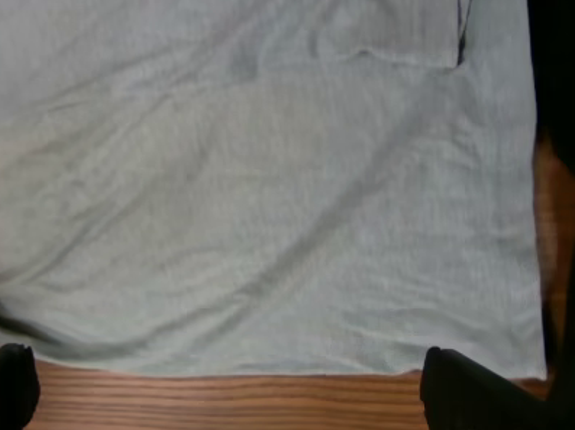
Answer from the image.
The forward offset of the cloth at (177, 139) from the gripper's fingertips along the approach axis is 19.9 cm.
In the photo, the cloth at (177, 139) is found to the left of the gripper.
